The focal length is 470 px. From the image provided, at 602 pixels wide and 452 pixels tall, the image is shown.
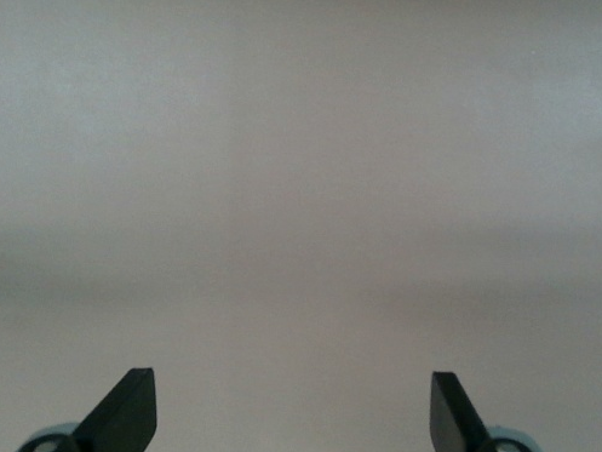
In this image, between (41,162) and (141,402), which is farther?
(41,162)

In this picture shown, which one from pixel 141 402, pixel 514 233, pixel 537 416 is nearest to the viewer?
pixel 141 402

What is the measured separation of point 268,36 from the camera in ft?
1.749

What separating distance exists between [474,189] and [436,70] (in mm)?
149

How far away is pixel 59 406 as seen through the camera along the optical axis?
626 millimetres

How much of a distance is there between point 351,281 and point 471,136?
0.229 metres

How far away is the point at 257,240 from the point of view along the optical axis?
1.896 ft

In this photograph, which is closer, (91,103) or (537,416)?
(91,103)

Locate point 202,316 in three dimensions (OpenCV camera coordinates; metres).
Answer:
(-0.122, 0.113, 0.598)

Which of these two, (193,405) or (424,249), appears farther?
(193,405)

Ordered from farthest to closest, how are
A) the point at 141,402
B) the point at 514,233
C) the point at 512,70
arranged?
the point at 514,233
the point at 512,70
the point at 141,402

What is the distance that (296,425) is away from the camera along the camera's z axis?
62.3 centimetres

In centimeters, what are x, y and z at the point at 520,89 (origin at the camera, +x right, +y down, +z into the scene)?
(26.0, -16.2, 53.4)

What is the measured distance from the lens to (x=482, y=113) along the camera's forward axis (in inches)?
21.30

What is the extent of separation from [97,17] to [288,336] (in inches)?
17.25

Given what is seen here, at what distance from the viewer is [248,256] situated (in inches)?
22.91

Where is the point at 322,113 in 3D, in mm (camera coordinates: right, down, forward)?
(26, -133, 547)

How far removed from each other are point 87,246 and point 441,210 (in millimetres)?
434

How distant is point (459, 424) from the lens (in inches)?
4.55

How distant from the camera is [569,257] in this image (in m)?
0.569

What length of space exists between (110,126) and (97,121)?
0.016 m

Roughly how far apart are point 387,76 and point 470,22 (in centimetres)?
11.4

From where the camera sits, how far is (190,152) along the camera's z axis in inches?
22.07
